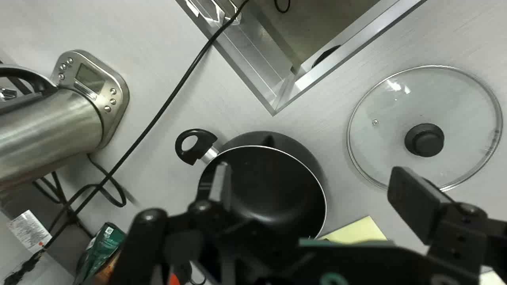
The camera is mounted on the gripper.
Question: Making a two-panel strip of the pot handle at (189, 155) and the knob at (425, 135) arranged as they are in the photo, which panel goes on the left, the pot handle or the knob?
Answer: The pot handle.

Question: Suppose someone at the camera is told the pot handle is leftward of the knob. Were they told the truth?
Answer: Yes.

